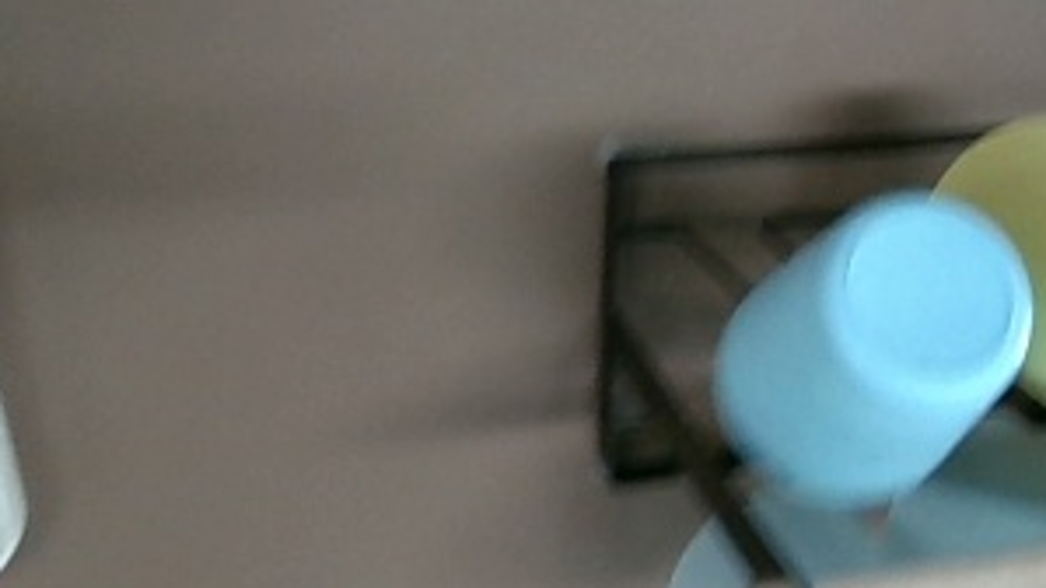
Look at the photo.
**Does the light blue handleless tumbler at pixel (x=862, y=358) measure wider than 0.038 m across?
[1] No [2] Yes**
[2]

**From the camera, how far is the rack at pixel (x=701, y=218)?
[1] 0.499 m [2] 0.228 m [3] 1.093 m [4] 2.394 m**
[1]

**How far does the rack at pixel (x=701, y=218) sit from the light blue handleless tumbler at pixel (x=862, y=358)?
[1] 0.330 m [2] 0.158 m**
[2]

